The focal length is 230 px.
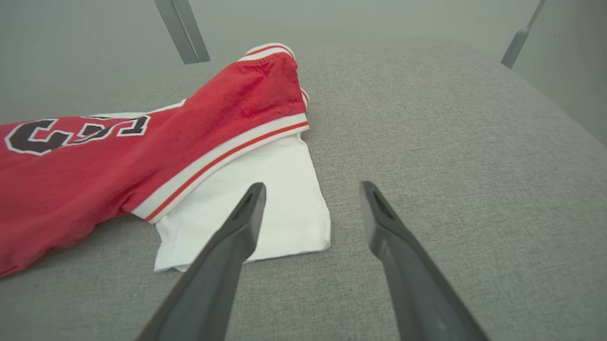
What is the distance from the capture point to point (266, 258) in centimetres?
16.3

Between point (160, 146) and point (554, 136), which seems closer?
point (160, 146)

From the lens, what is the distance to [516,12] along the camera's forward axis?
63.3 centimetres

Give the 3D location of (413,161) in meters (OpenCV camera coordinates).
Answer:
(0.100, -0.008, 0.211)

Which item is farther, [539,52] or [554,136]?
[539,52]

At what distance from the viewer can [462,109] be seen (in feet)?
0.835

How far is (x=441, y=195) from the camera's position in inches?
7.46

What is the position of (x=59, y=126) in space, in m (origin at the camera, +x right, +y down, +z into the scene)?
(-0.226, -0.041, 0.207)

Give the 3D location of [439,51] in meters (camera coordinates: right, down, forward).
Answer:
(0.207, -0.179, 0.348)

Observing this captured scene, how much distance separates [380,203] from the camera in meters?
0.091

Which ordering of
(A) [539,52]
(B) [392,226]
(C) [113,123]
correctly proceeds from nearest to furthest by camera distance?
1. (B) [392,226]
2. (C) [113,123]
3. (A) [539,52]

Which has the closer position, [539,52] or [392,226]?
[392,226]

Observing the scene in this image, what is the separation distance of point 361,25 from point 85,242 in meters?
0.716

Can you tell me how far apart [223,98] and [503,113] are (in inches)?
11.37

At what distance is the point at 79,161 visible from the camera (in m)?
0.172

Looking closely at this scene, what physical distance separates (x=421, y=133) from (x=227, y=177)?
19.0 cm

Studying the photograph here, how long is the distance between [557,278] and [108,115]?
1.420 ft

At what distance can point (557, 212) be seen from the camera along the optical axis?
0.175 metres

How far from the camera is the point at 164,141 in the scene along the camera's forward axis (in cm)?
17.4

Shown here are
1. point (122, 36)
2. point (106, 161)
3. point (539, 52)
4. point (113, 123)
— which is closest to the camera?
point (106, 161)

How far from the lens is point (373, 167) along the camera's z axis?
0.208 meters

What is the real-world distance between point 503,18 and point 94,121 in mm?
971

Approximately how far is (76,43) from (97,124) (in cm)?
62.4
